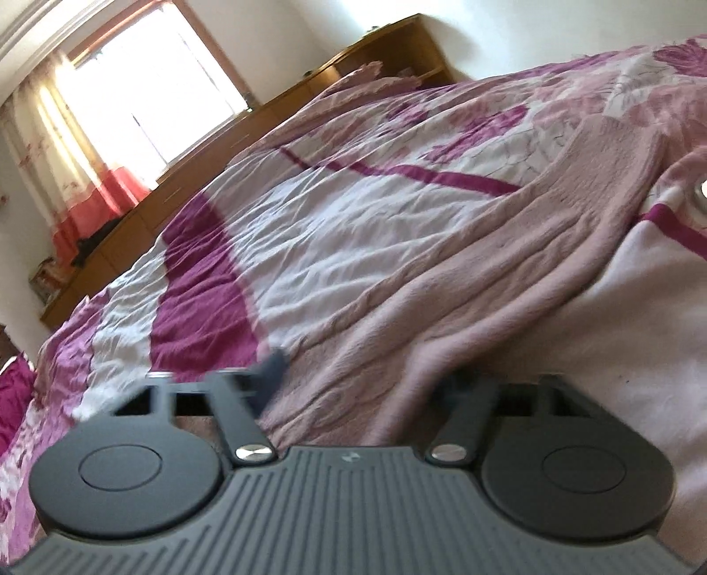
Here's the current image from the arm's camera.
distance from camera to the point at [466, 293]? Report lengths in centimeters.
Somewhere near 15.3 cm.

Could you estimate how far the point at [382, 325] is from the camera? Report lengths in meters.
Somewhere near 0.166 m.

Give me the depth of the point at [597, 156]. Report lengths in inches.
Roughly 6.0 in.

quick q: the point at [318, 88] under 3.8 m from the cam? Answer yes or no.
Yes

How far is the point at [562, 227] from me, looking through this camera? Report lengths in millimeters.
About 147 mm.

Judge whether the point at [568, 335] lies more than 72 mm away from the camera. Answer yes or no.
Yes

